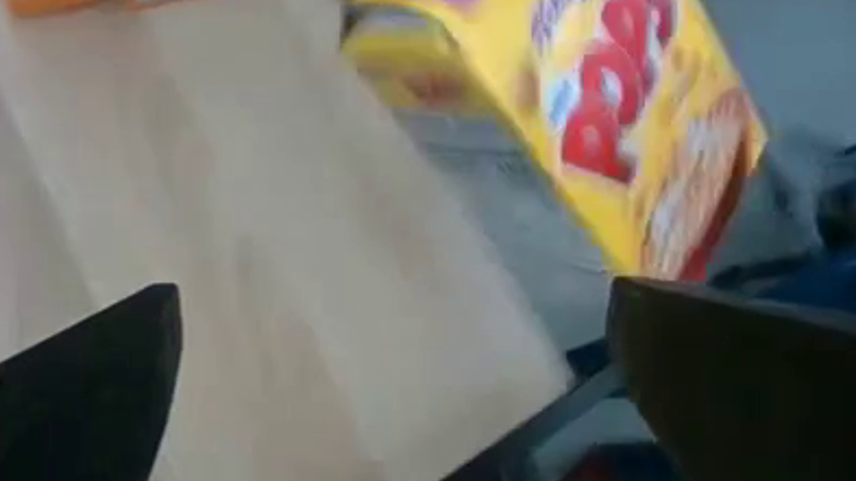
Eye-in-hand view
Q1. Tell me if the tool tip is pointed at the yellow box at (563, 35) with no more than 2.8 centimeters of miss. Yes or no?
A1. no

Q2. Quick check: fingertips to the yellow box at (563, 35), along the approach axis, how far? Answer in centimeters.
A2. 8.0

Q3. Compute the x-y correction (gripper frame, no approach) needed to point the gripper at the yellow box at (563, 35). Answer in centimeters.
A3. 4.7 to the right / 3.2 up

